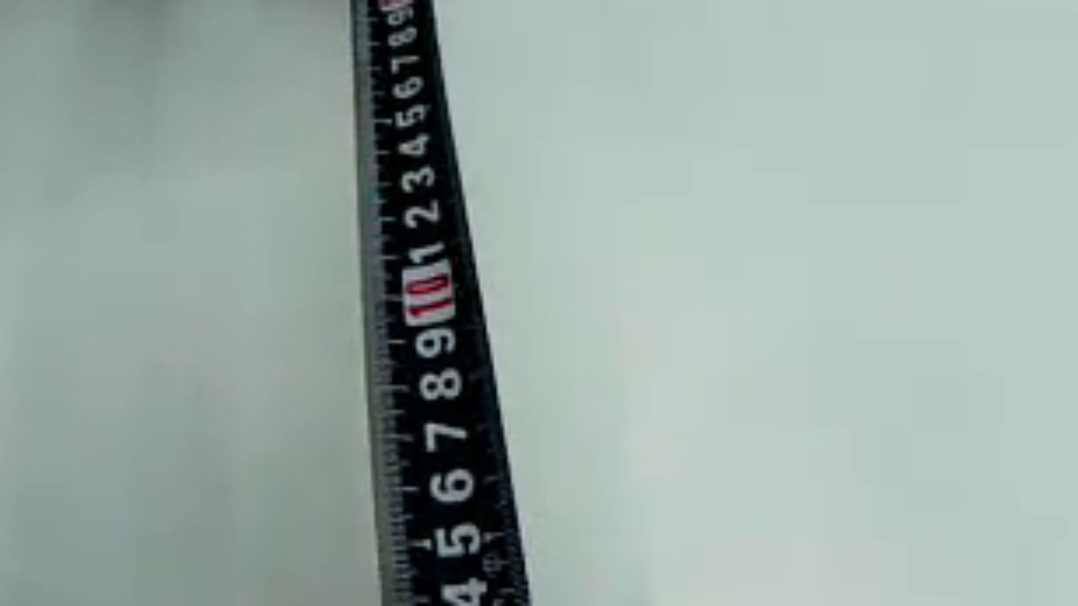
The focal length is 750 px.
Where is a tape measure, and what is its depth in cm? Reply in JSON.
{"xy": [453, 558], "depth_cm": 12.4}
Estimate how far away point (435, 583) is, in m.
0.122
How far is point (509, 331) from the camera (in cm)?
15.9
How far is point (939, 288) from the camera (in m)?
0.158
